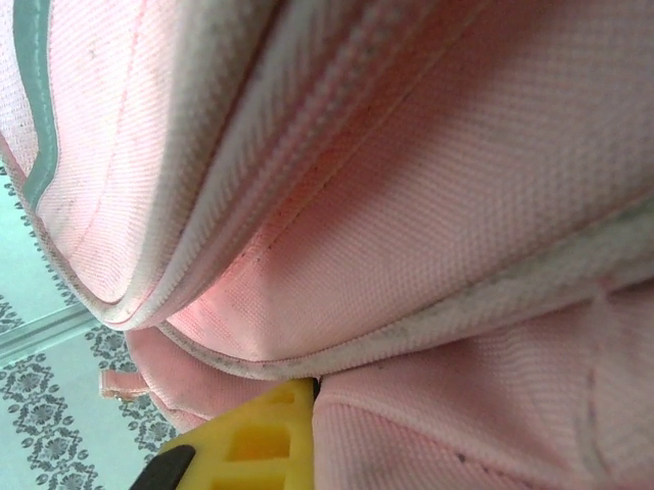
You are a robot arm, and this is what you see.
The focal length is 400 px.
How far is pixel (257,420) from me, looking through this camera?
7.2 centimeters
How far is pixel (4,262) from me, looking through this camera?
50.9 centimeters
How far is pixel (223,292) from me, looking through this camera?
9.9 centimeters
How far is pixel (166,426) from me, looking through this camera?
67.7 centimeters
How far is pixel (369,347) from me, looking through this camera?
7.1 centimeters
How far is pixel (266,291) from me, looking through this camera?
8.9 centimeters
